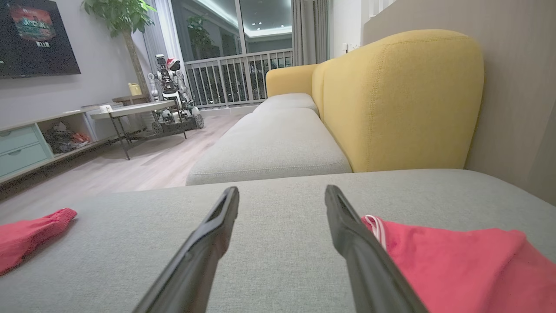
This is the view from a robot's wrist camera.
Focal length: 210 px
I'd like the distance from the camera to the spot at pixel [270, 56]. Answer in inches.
143.9 in
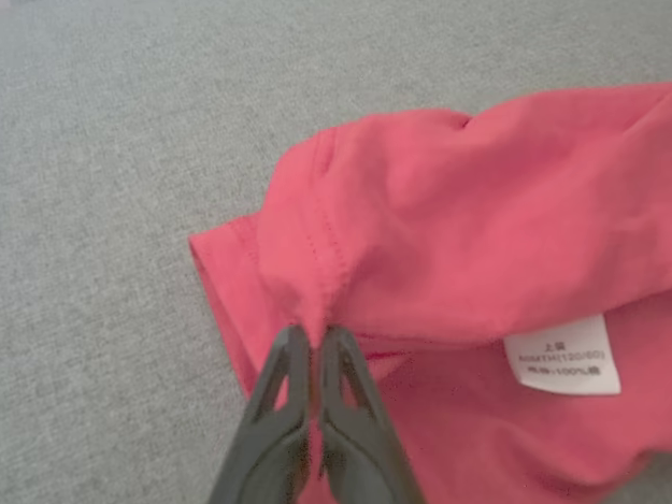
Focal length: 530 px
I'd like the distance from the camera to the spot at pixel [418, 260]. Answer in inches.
5.3 in
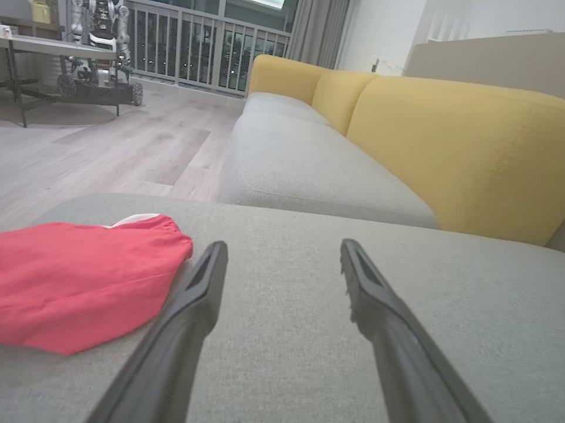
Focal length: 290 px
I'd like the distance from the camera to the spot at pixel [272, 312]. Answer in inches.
10.7 in
